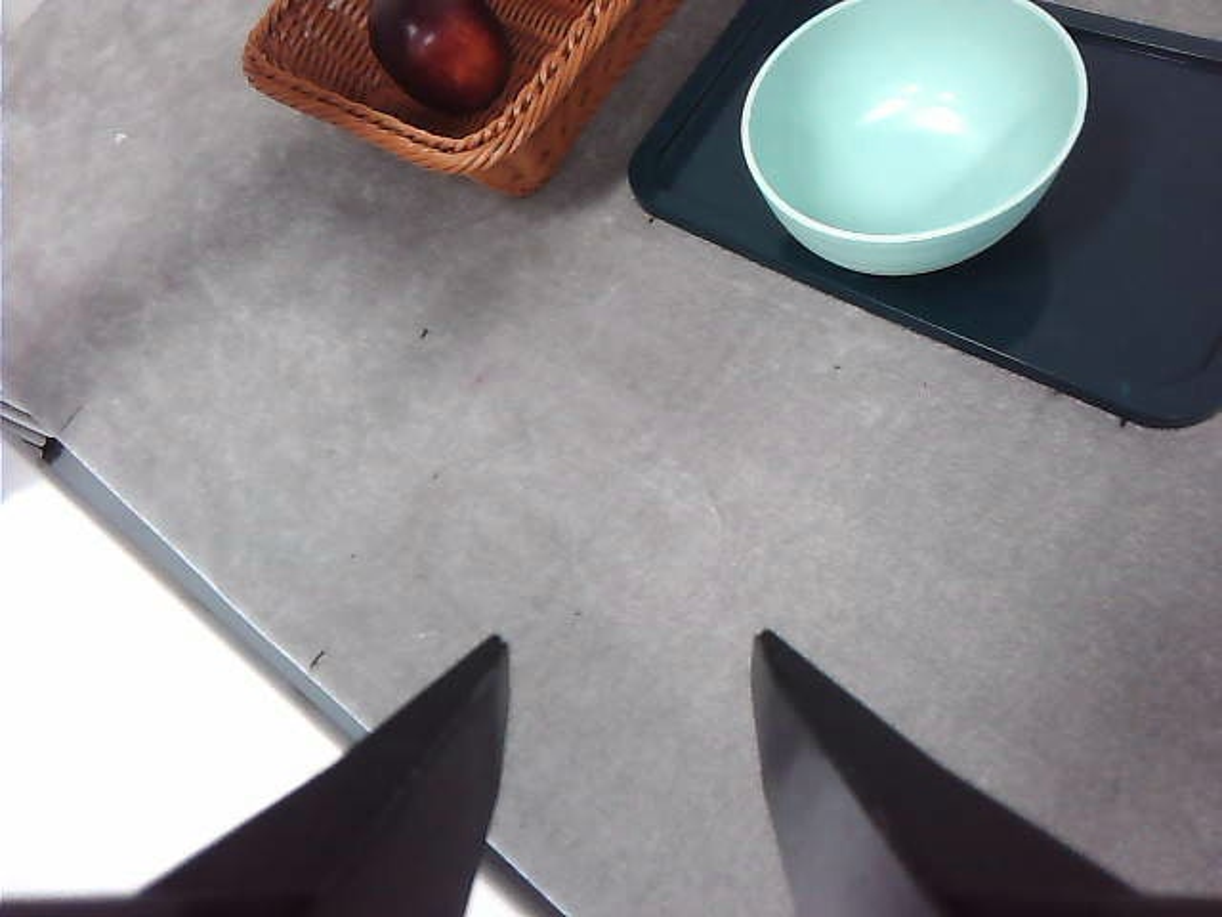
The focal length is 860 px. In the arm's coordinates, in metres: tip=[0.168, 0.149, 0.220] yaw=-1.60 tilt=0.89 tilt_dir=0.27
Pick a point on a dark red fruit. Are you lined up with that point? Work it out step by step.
Dark red fruit: pixel (443, 46)
Going straight down, the gripper lands at: (821, 795)
Gap right in the image ~ -0.139 m
Gap up in the image ~ 0.330 m
Image right, in the arm's axes = (cos(yaw), sin(yaw)) = (cos(-1.60), sin(-1.60)) = (-0.029, -1.000)
Image up, in the arm's axes = (-sin(yaw), cos(yaw)) = (1.000, -0.029)
Move = gap right * image right + gap up * image up = -0.139 * (-0.029, -1.000) + 0.330 * (1.000, -0.029) = (0.334, 0.129) m
New position = tip + move = (0.168, 0.149) + (0.334, 0.129) = (0.502, 0.278) m
Length of the move = sqrt(0.334**2 + 0.129**2) = 0.358 m
Lined up (within 0.02 m)? 0.358 >= 0.02, so no
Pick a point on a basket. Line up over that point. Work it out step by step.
Basket: pixel (537, 115)
Going straight down, the gripper lands at: (821, 795)
Gap right in the image ~ -0.086 m
Gap up in the image ~ 0.266 m
Image right, in the arm's axes = (cos(yaw), sin(yaw)) = (cos(-1.60), sin(-1.60)) = (-0.029, -1.000)
Image up, in the arm's axes = (-sin(yaw), cos(yaw)) = (1.000, -0.029)
Move = gap right * image right + gap up * image up = -0.086 * (-0.029, -1.000) + 0.266 * (1.000, -0.029) = (0.268, 0.078) m
New position = tip + move = (0.168, 0.149) + (0.268, 0.078) = (0.436, 0.227) m
Length of the move = sqrt(0.268**2 + 0.078**2) = 0.279 m
Lined up before the move (within 0.02 m)? 0.279 >= 0.02, so no
